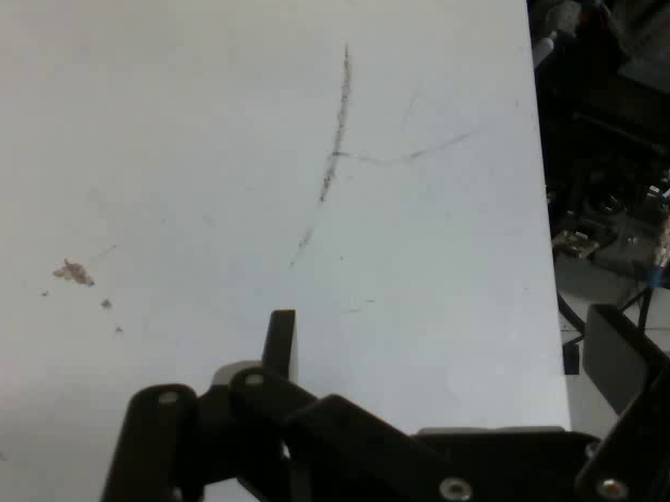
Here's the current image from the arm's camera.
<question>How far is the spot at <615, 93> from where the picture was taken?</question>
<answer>About 726 mm.</answer>
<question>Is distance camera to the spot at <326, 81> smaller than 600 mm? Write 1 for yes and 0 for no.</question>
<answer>1</answer>
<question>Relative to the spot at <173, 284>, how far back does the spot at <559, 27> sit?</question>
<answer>About 330 mm.</answer>
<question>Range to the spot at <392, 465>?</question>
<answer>About 101 mm.</answer>
